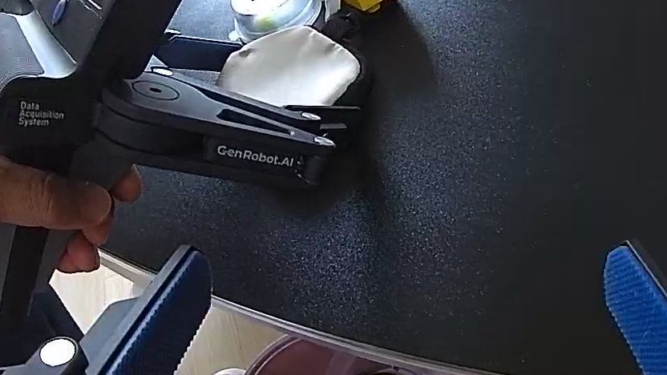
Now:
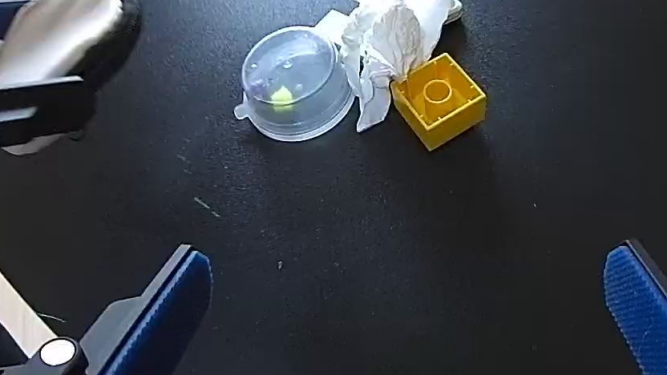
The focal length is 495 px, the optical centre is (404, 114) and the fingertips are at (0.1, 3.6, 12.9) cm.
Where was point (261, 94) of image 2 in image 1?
[248, 17]
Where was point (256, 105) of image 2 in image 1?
[244, 24]
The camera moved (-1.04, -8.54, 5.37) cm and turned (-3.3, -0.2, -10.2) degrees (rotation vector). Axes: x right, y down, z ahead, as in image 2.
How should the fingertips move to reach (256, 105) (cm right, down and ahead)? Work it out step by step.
Match in image 1: (244, 24)
Lens distortion: small
With the camera's turn undone = (244, 24) rotated by (3.3, 0.2, 10.2) degrees = (265, -33)
Disparity in y = -33 - 105 = -138 px
Pixels from centre = -33 - 114 = -147 px
Depth = (focal length × move down - pixels from centre × move ahead) / disparity = (495 × (-8.54) - (-147) × 5.37) / (-138) = (-4227.3 - (-789.39)) / (-138) = -3437.91 / (-138) = 24.9 cm
Right of the camera ≈ -7.7 cm
Down from the camera ≈ -0.5 cm
From the fingertips = (right, down, depth) - fingertips = (-7.7, -0.5, 24.9) - (0.1, 3.6, 12.9) = (-7.8, -4.1, 12.0) cm
If I closed now, would that point be between the fingertips? no
